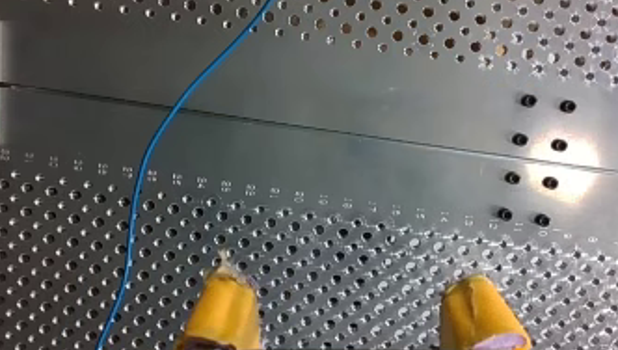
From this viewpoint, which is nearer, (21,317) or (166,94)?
(166,94)

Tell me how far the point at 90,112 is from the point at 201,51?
0.336 ft

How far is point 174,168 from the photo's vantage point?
0.461 metres

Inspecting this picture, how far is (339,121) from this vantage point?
44.5 cm

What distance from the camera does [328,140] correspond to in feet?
1.467

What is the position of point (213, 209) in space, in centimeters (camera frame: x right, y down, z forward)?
(-7.8, 2.8, 46.2)

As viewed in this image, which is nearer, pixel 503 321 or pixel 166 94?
pixel 503 321

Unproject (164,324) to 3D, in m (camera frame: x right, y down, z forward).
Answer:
(-0.123, 0.128, 0.482)

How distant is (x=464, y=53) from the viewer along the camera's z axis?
429 mm

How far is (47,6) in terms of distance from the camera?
17.84 inches

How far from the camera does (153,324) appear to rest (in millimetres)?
479

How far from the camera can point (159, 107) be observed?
45.8 centimetres

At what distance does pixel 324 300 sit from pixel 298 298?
2.2 centimetres

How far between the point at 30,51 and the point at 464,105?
34.0 cm

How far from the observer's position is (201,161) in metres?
0.458

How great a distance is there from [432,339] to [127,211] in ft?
0.899

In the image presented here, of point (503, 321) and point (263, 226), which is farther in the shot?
point (263, 226)
